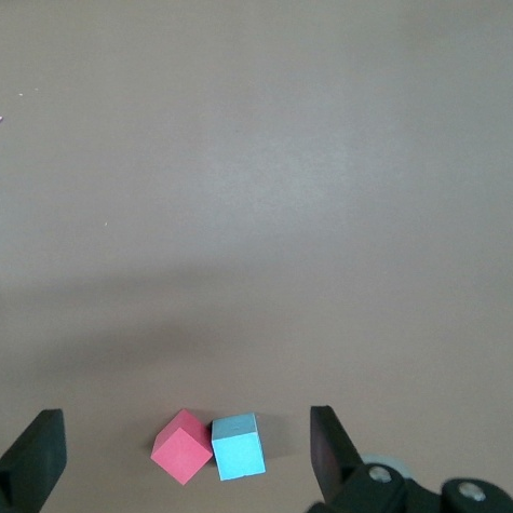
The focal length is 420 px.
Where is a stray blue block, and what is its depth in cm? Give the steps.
Location: (239, 447)
Edge pixels: (231, 416), (242, 476)
Size in pixels = sqrt((242 - 231)^2 + (476 - 416)^2) = 61 px
Actual size: about 7.9 cm
Distance = focal length * actual size / size in pixels = 420 * 7.9 / 61 = 54.4 cm
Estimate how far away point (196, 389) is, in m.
0.60
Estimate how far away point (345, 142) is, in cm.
56.9
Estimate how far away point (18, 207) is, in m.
0.58
